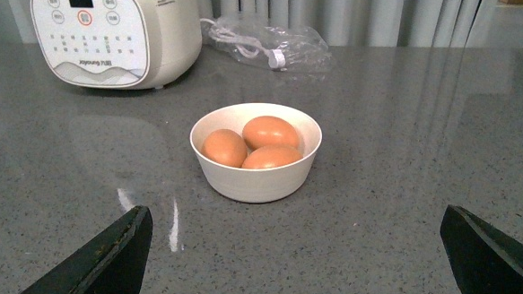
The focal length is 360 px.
Where is the top egg at (263,131) left-right relative to the gripper fingers, and how far (cm)?
Answer: 0.7 centimeters to the left.
gripper to the white bowl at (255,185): go left or go right?
a. left
b. right
Answer: a.
How far forward is the top egg at (263,131), measured from the fingertips along where the gripper points?
a. 35.2 centimeters
b. 22.4 centimeters
c. 14.3 centimeters
Answer: b.
